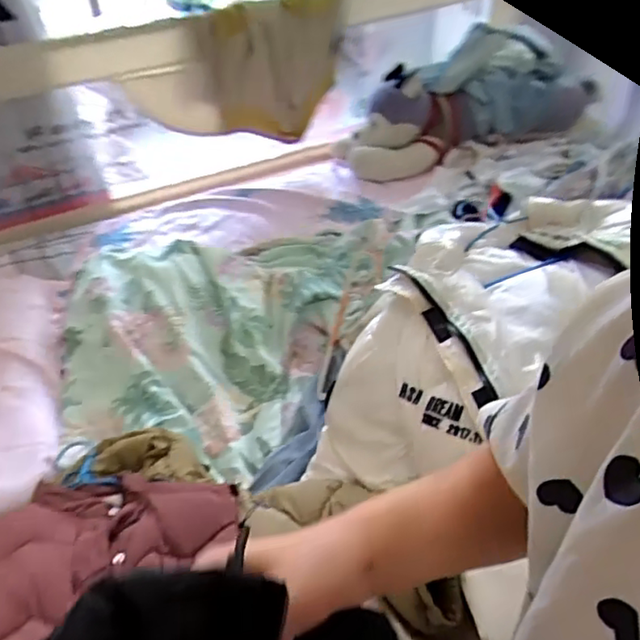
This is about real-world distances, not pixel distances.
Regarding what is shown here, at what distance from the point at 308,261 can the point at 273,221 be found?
0.560 ft

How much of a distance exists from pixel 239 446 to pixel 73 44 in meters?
0.95

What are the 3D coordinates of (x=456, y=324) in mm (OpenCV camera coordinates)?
(172, 6, 787)

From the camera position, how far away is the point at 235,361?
1256 mm

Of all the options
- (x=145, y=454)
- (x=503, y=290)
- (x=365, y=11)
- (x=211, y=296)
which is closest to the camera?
(x=503, y=290)

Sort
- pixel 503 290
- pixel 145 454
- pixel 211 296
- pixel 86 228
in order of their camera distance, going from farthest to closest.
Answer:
pixel 86 228 → pixel 211 296 → pixel 145 454 → pixel 503 290

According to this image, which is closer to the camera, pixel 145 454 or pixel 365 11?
pixel 145 454

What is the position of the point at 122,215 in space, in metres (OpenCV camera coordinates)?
(-0.531, -0.281, 1.686)

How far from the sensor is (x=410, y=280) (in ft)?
2.82

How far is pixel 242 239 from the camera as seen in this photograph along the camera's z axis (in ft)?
5.18

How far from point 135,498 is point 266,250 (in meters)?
0.70

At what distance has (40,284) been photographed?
1.43m

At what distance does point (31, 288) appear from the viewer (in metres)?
1.38

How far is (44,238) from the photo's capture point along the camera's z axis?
1619 mm

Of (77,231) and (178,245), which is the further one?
(77,231)

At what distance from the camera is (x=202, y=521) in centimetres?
88.8

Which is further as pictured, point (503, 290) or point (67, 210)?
point (67, 210)

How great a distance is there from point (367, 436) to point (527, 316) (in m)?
0.26

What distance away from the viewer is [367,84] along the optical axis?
167.6 centimetres

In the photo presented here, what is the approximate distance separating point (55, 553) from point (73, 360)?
19.89 inches

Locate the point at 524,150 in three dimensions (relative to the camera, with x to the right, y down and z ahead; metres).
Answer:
(0.495, -0.409, 1.515)

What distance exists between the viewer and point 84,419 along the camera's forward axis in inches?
48.77

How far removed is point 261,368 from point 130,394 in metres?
0.26
